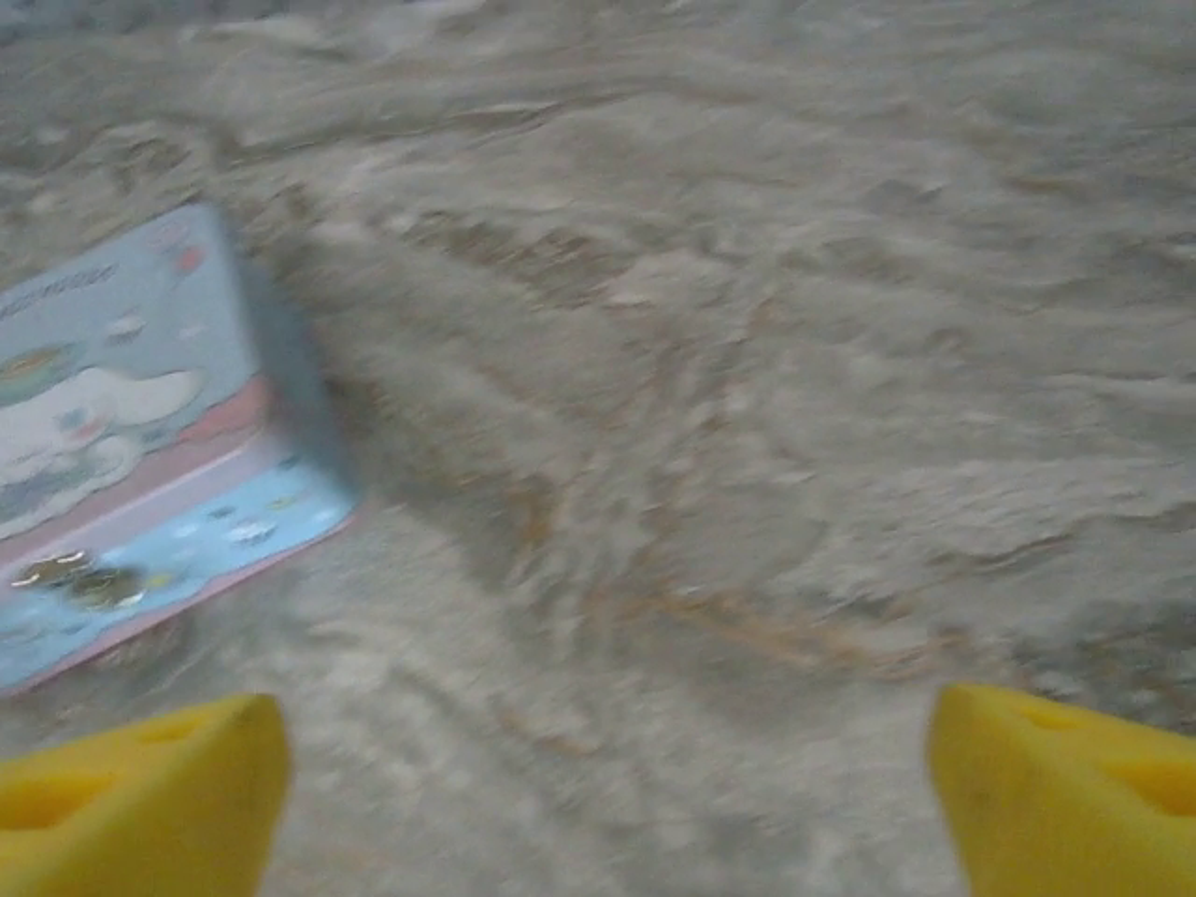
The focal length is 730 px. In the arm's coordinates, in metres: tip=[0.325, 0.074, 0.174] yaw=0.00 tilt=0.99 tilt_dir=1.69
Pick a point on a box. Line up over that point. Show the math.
Box: at (131, 430)
Where the gripper would land: (695, 806)
Error right in the picture ≈ -0.176 m
Error up in the picture ≈ 0.110 m
Picture right, in the arm's axes = (cos(yaw), sin(yaw)) = (cos(0.00), sin(0.00)) = (1.000, 0.000)
Picture up, in the arm's axes = (-sin(yaw), cos(yaw)) = (0.000, 1.000)
Move = error right · picture right + error up · picture up = -0.176 · (1.000, 0.000) + 0.110 · (0.000, 1.000) = (-0.176, 0.110) m
New position = tip + move = (0.325, 0.074) + (-0.176, 0.110) = (0.149, 0.184) m
Length of the move = √((-0.176)² + 0.110²) = 0.208 m
Lined up already (within 0.02 m)? 0.208 ≥ 0.02, so no
